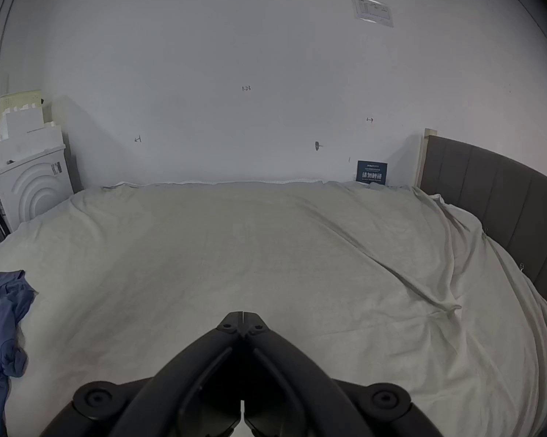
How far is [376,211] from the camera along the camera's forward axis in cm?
65.6

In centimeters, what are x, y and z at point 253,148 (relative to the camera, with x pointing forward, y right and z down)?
(98.6, -9.5, -34.7)

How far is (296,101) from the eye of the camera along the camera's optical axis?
887 mm

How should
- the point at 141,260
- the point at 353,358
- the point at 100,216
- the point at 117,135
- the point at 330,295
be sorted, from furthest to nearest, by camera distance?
1. the point at 117,135
2. the point at 100,216
3. the point at 141,260
4. the point at 330,295
5. the point at 353,358

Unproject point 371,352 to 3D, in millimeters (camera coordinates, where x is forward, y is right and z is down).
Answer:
(243, 149, 190)

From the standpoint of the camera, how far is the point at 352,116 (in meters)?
0.907

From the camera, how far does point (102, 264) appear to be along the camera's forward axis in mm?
372

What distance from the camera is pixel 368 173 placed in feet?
3.359

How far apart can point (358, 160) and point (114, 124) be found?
4.579 feet

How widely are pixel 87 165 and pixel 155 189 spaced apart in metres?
0.773

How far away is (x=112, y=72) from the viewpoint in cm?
75.6

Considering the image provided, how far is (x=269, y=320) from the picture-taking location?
11.75 inches

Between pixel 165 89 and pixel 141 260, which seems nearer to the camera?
pixel 141 260

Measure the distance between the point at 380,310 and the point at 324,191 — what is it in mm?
561

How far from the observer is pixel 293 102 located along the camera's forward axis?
888 mm

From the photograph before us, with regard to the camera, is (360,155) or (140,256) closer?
(140,256)

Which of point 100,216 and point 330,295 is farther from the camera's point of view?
point 100,216

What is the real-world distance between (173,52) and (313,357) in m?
1.281

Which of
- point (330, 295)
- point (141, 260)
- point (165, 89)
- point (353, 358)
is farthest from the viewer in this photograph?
point (165, 89)

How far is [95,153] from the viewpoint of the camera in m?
0.972

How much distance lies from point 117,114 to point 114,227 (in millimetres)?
833

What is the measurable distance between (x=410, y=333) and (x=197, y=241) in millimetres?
491

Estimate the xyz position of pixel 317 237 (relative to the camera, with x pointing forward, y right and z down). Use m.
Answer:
(0.508, 0.109, 0.046)
